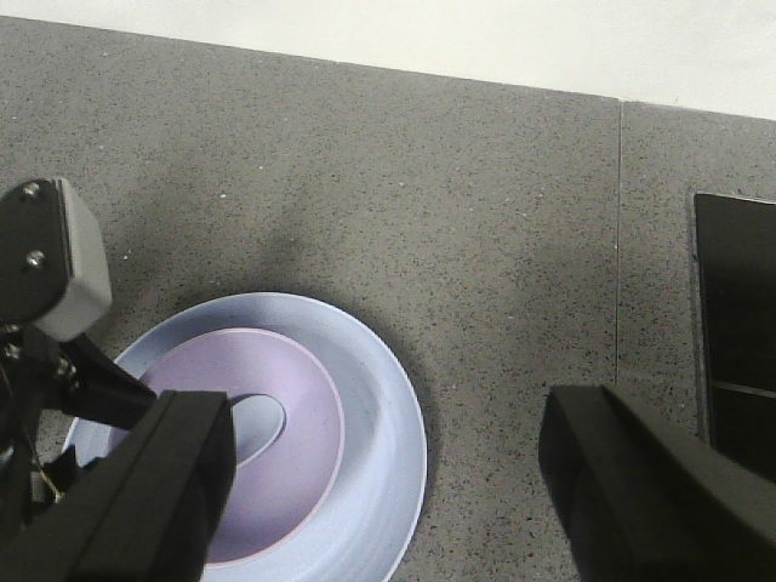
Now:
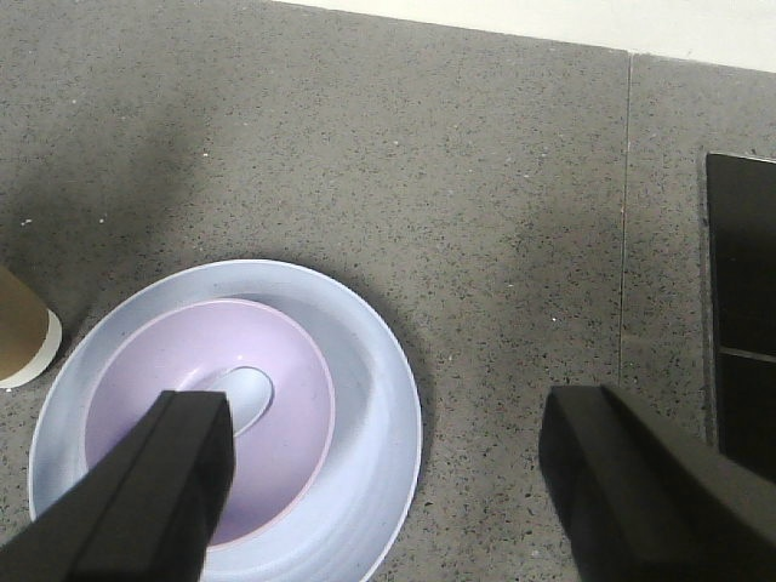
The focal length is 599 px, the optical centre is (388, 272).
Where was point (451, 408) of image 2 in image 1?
[455, 434]
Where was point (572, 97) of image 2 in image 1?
[567, 141]
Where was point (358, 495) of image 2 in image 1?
[366, 517]
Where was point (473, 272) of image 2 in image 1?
[475, 304]
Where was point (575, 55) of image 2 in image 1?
[569, 102]
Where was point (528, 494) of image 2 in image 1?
[529, 517]
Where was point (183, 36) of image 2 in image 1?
[203, 87]
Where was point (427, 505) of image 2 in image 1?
[432, 528]
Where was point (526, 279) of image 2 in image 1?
[525, 311]
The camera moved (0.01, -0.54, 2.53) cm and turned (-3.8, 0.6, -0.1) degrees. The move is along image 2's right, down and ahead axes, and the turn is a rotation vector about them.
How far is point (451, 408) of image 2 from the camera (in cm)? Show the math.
Match in image 1: (455, 434)
Lens distortion: small
Corrected for the turn = (455, 434) rotated by (3.8, -0.6, 0.1) degrees = (447, 392)
Parallax in y = 392 - 408 = -16 px
Pixels from centre = 392 - 272 = 120 px
Depth = (focal length * move down - pixels from centre * move ahead) / parallax = (599 * (-0.54) - 120 * 2.53) / (-16) = (-323.46 - 303.6) / (-16) = -627.06 / (-16) = 39.2 cm
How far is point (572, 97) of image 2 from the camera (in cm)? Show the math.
Match in image 1: (567, 141)
Lens distortion: small
Corrected for the turn = (567, 141) rotated by (3.8, -0.6, 0.1) degrees = (563, 99)
Parallax in x = 563 - 572 = -9 px, too small to triangulate
Depth by eye: about 51.3 cm
